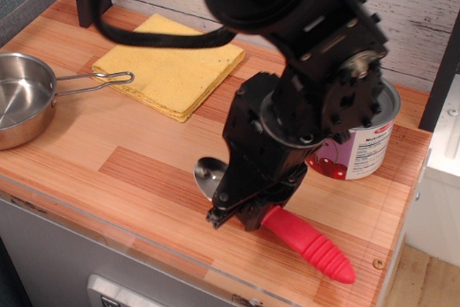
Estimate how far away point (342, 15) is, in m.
0.230
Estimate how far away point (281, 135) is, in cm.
30.8
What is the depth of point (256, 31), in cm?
20.5
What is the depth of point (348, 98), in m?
0.292
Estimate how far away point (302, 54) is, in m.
0.237
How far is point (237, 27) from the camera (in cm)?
20.9
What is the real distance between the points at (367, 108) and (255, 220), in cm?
11.3
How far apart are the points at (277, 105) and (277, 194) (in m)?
0.102
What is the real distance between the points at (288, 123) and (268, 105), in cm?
1.8
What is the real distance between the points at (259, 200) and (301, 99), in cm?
8.8
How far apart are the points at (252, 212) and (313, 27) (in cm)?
15.5
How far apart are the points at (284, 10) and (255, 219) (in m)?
0.196
